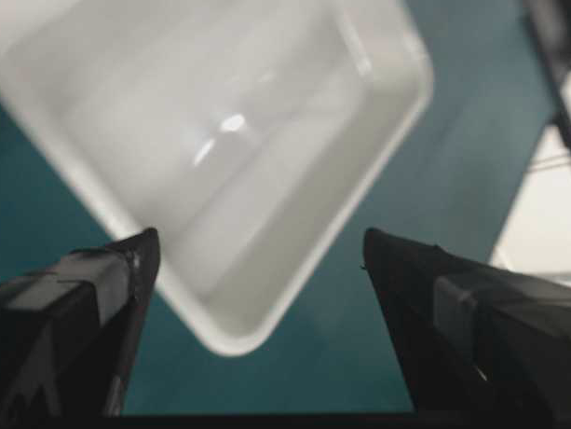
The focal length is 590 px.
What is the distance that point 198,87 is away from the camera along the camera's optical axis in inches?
13.47

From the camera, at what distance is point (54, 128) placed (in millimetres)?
254

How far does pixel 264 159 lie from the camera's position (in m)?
0.377

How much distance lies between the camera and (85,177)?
0.261 metres

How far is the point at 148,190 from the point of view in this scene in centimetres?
31.7

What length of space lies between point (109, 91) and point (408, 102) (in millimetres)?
232

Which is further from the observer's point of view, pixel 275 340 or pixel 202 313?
pixel 275 340

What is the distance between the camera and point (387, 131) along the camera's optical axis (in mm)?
422

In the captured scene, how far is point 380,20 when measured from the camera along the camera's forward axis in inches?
16.86

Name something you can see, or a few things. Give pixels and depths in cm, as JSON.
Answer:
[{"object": "case", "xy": [220, 132], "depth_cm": 35.3}]

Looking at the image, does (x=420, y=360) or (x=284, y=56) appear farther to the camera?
(x=284, y=56)

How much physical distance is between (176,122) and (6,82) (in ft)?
0.345

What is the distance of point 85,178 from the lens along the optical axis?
0.855 ft

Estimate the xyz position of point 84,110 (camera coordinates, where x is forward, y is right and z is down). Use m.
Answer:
(0.292, -0.100, -0.052)

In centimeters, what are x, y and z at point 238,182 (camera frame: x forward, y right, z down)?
(36.2, -2.8, -2.0)

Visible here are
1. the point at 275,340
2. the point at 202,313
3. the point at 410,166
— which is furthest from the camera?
the point at 410,166

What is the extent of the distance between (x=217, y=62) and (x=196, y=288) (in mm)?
134
